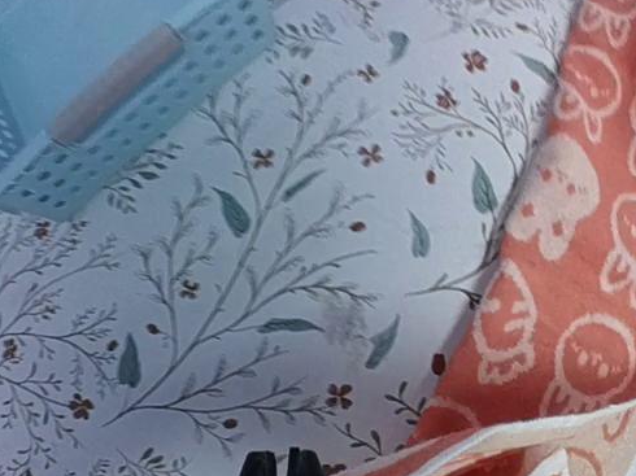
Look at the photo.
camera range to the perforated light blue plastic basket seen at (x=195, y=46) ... 9 inches
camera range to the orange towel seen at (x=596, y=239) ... 8 inches
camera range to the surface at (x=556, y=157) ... 9 inches
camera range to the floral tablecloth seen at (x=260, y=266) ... 9 inches
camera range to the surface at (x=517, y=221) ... 9 inches
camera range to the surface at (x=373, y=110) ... 10 inches
